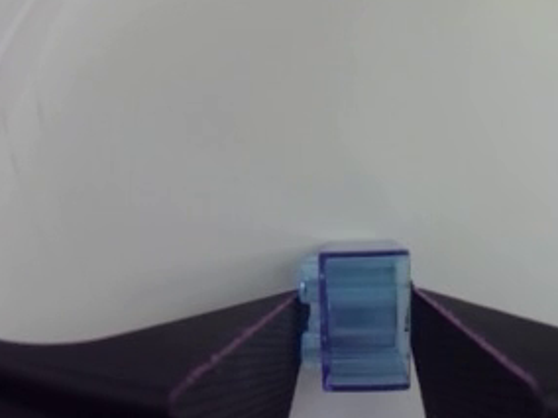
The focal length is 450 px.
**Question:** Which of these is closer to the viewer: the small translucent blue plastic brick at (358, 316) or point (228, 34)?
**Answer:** The small translucent blue plastic brick at (358, 316) is closer to the camera.

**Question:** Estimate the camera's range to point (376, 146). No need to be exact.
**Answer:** It's about 12 cm away.

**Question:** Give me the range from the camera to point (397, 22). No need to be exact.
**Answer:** Close to 12 cm.

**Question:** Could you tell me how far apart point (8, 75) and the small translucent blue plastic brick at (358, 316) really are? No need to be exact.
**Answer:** roughly 15 cm

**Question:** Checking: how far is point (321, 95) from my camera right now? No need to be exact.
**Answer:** Depth: 12 cm.

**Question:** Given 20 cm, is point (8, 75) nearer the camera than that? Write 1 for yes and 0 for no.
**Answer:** 1

